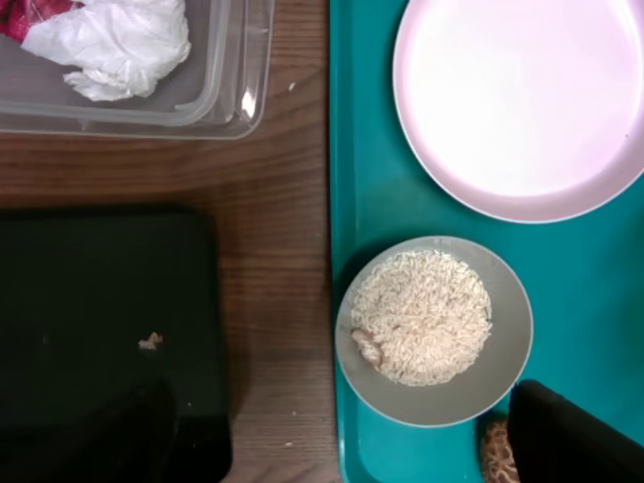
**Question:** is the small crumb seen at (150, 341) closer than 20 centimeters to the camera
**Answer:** no

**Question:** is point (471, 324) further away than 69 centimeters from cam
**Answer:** no

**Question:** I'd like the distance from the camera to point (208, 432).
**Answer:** 31.4 centimeters

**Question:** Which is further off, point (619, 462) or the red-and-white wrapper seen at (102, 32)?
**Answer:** the red-and-white wrapper seen at (102, 32)

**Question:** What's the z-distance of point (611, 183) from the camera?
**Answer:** 27.8 centimeters

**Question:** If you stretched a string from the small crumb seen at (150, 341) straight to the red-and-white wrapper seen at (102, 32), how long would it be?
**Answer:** 19.3 centimeters

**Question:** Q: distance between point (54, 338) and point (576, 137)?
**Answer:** 38.0 centimeters

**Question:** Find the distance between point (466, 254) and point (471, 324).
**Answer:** 4.9 centimeters

